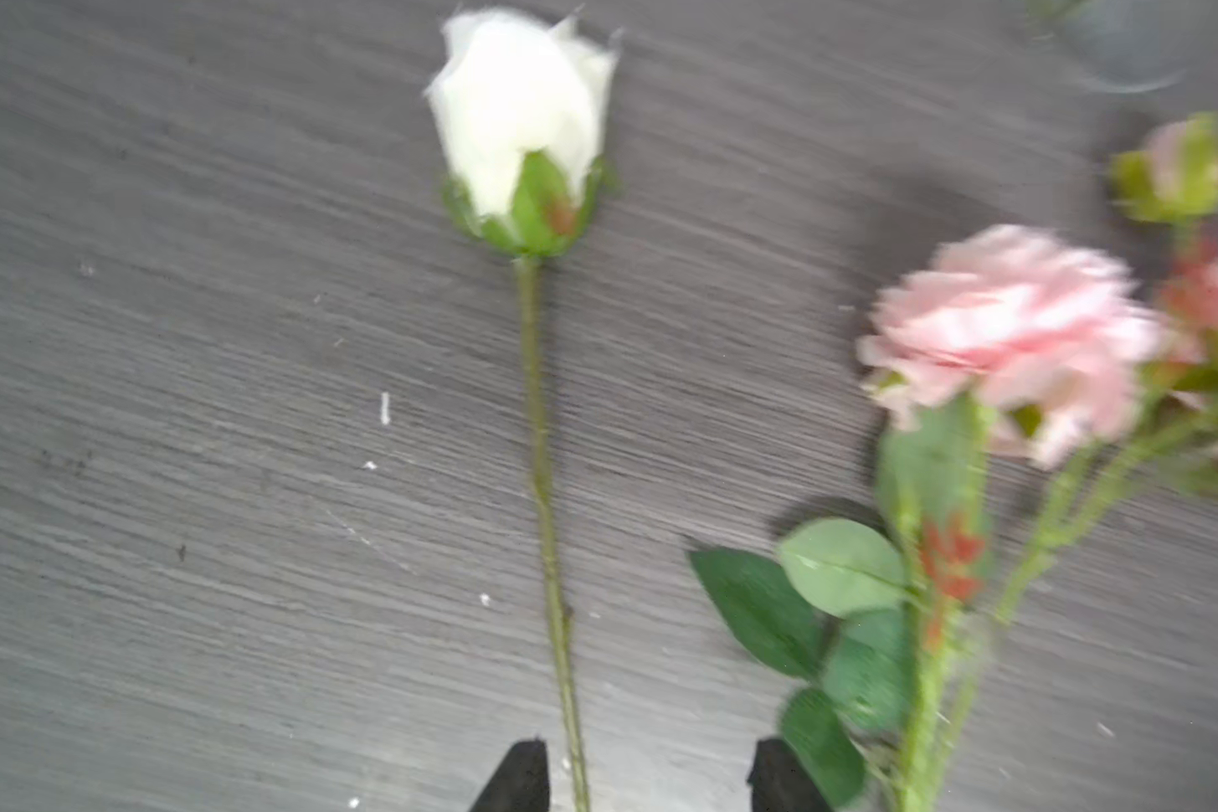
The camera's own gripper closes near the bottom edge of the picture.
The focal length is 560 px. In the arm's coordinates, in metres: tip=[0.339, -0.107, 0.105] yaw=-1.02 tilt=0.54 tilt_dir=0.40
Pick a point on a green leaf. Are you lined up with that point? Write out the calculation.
Green leaf: pixel (810, 727)
Going straight down, the gripper lands at: (613, 639)
Error right in the picture ≈ 0.063 m
Error up in the picture ≈ -0.026 m
Picture right, in the arm's axes = (cos(yaw), sin(yaw)) = (cos(-1.02), sin(-1.02)) = (0.523, -0.852)
Picture up, in the arm's axes = (-sin(yaw), cos(yaw)) = (0.852, 0.523)
Move = error right × picture right + error up × picture up = 0.063 × (0.523, -0.852) + (-0.026) × (0.852, 0.523) = (0.011, -0.067) m
Goal = tip + move = (0.339, -0.107) + (0.011, -0.067) = (0.350, -0.174) m
Length of the move = √(0.011² + (-0.067)²) = 0.068 m
Lined up (within 0.02 m)? 0.068 ≥ 0.02, so no
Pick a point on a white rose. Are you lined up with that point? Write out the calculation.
White rose: pixel (520, 85)
Going straight down, the gripper lands at: (613, 639)
Error right in the picture ≈ -0.028 m
Error up in the picture ≈ 0.151 m
Picture right, in the arm's axes = (cos(yaw), sin(yaw)) = (cos(-1.02), sin(-1.02)) = (0.523, -0.852)
Picture up, in the arm's axes = (-sin(yaw), cos(yaw)) = (0.852, 0.523)
Move = error right × picture right + error up × picture up = -0.028 × (0.523, -0.852) + 0.151 × (0.852, 0.523) = (0.114, 0.103) m
Goal = tip + move = (0.339, -0.107) + (0.114, 0.103) = (0.453, -0.004) m
Length of the move = √(0.114² + 0.103²) = 0.154 m
Lined up (within 0.02 m)? 0.154 ≥ 0.02, so no
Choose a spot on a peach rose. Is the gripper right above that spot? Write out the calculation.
Peach rose: pixel (1017, 322)
Going straight down, the gripper lands at: (613, 639)
Error right in the picture ≈ 0.104 m
Error up in the picture ≈ 0.087 m
Picture right, in the arm's axes = (cos(yaw), sin(yaw)) = (cos(-1.02), sin(-1.02)) = (0.523, -0.852)
Picture up, in the arm's axes = (-sin(yaw), cos(yaw)) = (0.852, 0.523)
Move = error right × picture right + error up × picture up = 0.104 × (0.523, -0.852) + 0.087 × (0.852, 0.523) = (0.129, -0.043) m
Goal = tip + move = (0.339, -0.107) + (0.129, -0.043) = (0.468, -0.150) m
Length of the move = √(0.129² + (-0.043)²) = 0.136 m
Lined up (within 0.02 m)? 0.136 ≥ 0.02, so no
